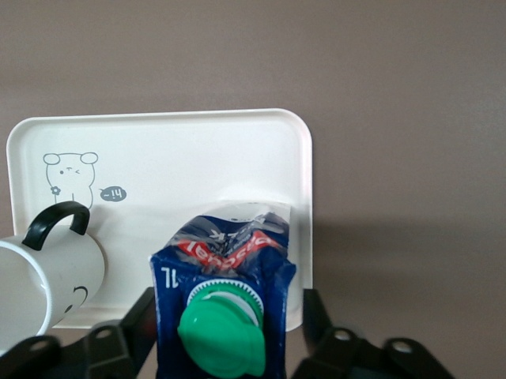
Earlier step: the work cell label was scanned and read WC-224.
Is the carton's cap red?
No, it's green.

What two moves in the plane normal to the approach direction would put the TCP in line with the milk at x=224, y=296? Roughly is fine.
Left: 1 mm, up: 25 mm.

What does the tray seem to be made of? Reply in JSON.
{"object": "tray", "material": "plastic"}

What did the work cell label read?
The work cell label read WC-224.

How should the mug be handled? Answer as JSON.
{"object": "mug", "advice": "Grip it gently by the handle and avoid knocking it, as it may break."}

